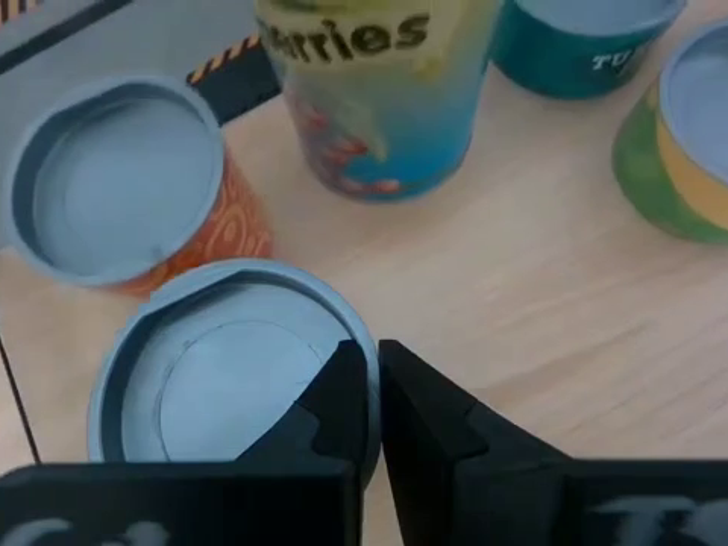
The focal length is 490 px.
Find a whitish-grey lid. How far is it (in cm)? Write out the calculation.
Pixel: (116, 176)
Endpoints: (18, 248), (209, 111)
Span in the image = √((209 - 18)² + (248 - 111)²) = 235 px
True span ≈ 6.3 cm
Distance from the camera = focal length · true span / span in the image = 490 · 6.3 / 235 = 13.1 cm
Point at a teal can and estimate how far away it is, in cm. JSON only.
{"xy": [571, 46], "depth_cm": 16.1}
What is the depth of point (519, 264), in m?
0.17
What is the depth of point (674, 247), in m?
0.16
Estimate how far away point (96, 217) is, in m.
0.14
